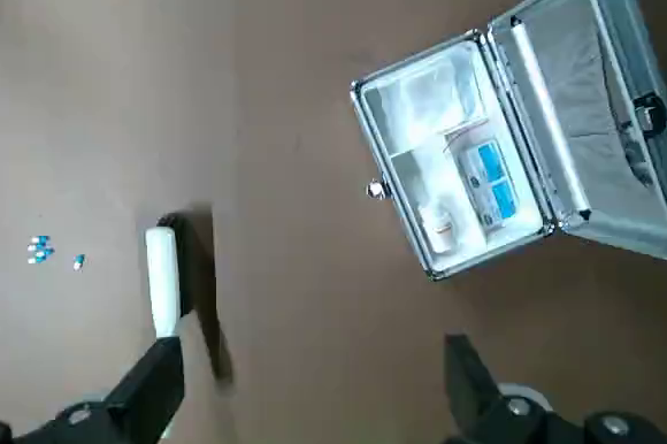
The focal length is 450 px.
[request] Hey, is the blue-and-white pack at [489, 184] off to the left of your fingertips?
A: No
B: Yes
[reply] A: No
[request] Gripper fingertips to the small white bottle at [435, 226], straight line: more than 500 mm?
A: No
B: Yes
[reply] A: No
